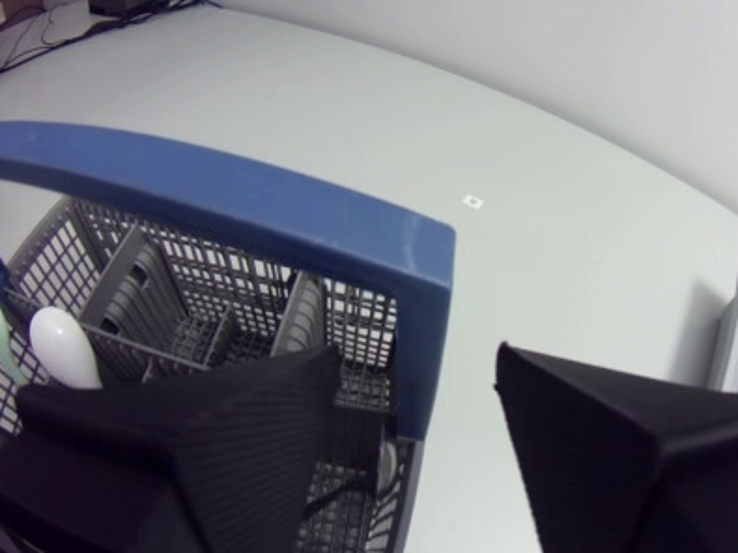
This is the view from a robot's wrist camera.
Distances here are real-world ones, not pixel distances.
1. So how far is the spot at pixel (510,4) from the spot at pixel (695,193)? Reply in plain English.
Straight-line distance, the spot at pixel (510,4) to the spot at pixel (695,193): 37.8 cm.
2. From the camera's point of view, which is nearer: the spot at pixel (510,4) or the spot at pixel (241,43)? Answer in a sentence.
In the comparison between the spot at pixel (510,4) and the spot at pixel (241,43), the closer to the camera is the spot at pixel (510,4).
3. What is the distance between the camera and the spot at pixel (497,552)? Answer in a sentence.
The camera sees the spot at pixel (497,552) at a depth of 21.1 cm.
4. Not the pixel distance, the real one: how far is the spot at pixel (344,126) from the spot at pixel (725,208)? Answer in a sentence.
A straight line from the spot at pixel (344,126) to the spot at pixel (725,208) would be 56.8 cm long.
